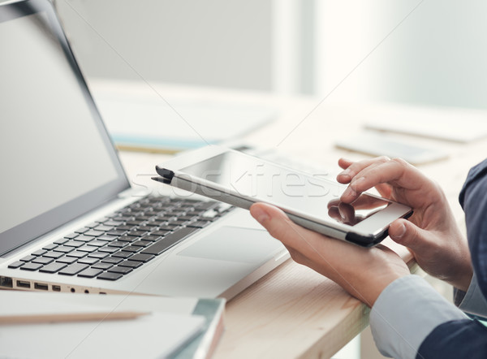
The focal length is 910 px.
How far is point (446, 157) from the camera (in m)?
1.155
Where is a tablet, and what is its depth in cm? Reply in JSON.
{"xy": [282, 192], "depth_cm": 83.8}
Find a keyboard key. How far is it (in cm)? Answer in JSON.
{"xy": [168, 241], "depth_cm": 84.0}
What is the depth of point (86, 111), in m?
0.988
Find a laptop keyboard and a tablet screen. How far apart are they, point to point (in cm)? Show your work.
Laptop keyboard: at (123, 238), depth ≈ 84.6 cm
Tablet screen: at (285, 187), depth ≈ 85.8 cm
Gap across the image ≈ 15.8 cm
Depth gap = 85.8 - 84.6 = 1.2 cm
Total distance = √(gap across the image² + depth gap²) = √(15.8² + 1.2²) = 15.8 cm
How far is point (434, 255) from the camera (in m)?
0.850
